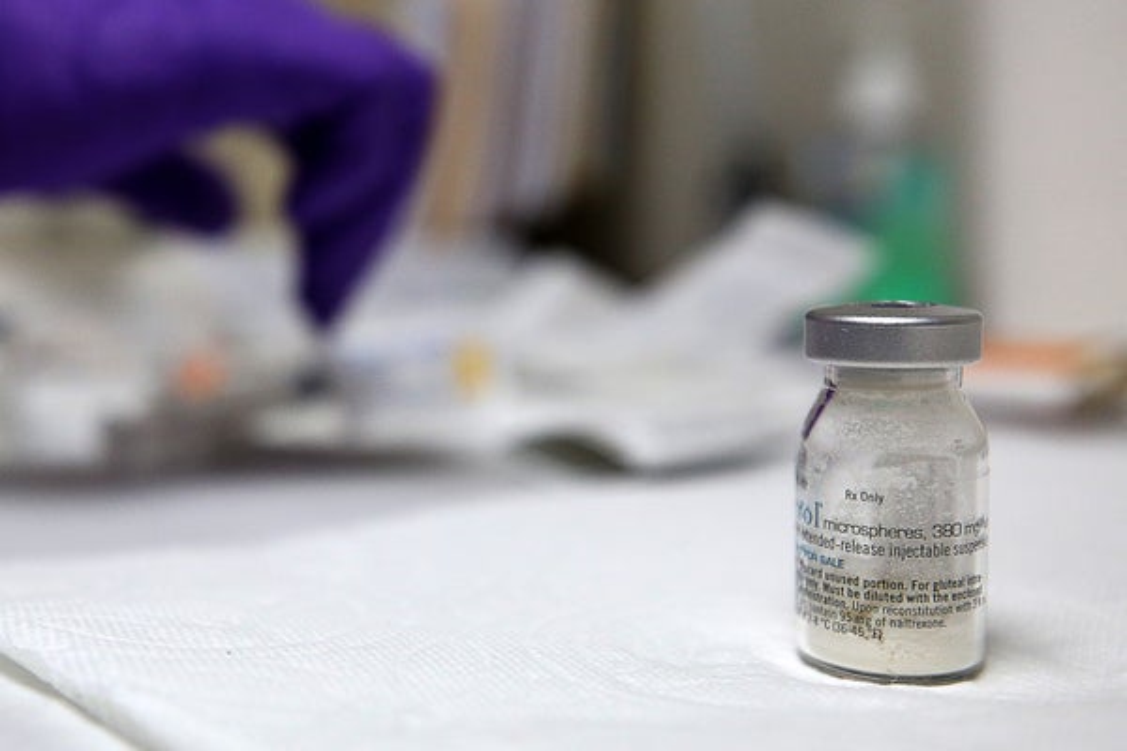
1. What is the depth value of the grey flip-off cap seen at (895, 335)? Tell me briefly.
About 22.1 centimetres from the camera.
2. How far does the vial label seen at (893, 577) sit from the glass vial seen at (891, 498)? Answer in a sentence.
My estimate is 0.9 centimetres.
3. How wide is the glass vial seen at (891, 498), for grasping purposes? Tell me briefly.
Approximately 2.2 centimetres.
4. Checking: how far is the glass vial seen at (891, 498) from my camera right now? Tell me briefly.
About 22.3 centimetres.
